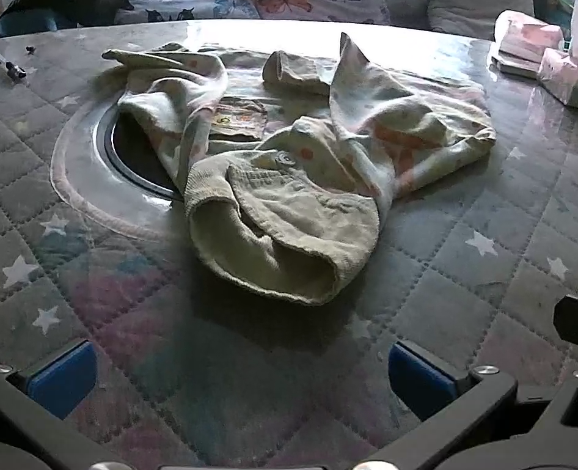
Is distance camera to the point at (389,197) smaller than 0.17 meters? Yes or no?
No
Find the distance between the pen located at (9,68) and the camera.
0.459 meters
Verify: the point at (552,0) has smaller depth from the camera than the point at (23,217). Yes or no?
No
